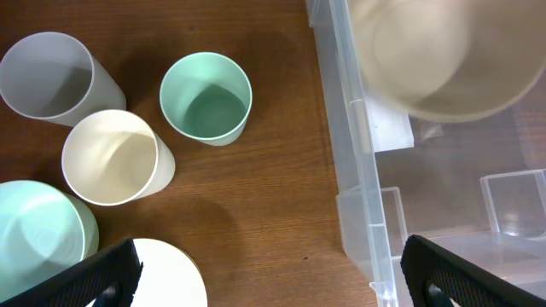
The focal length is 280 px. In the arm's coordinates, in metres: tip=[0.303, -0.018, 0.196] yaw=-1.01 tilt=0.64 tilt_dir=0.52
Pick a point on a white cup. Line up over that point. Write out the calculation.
White cup: pixel (118, 159)
Spot straight below the gripper: (265, 221)
Gap right in the image ≈ -0.153 m
Gap up in the image ≈ 0.062 m
Image right, in the arm's axes = (cos(yaw), sin(yaw)) = (cos(-1.01), sin(-1.01)) = (0.532, -0.847)
Image up, in the arm's axes = (-sin(yaw), cos(yaw)) = (0.847, 0.532)
Move = gap right · image right + gap up · image up = -0.153 · (0.532, -0.847) + 0.062 · (0.847, 0.532) = (-0.029, 0.163) m
New position = tip + move = (0.303, -0.018) + (-0.029, 0.163) = (0.274, 0.145) m
Length of the move = √((-0.029)² + 0.163²) = 0.166 m
Already lined up (within 0.02 m)? 0.166 ≥ 0.02, so no
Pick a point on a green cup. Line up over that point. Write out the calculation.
Green cup: pixel (206, 92)
Spot straight below the gripper: (265, 221)
Gap right in the image ≈ -0.067 m
Gap up in the image ≈ 0.136 m
Image right, in the arm's axes = (cos(yaw), sin(yaw)) = (cos(-1.01), sin(-1.01)) = (0.532, -0.847)
Image up, in the arm's axes = (-sin(yaw), cos(yaw)) = (0.847, 0.532)
Move = gap right · image right + gap up · image up = -0.067 · (0.532, -0.847) + 0.136 · (0.847, 0.532) = (0.080, 0.129) m
New position = tip + move = (0.303, -0.018) + (0.080, 0.129) = (0.383, 0.111) m
Length of the move = √(0.080² + 0.129²) = 0.152 m
Already lined up (within 0.02 m)? 0.152 ≥ 0.02, so no
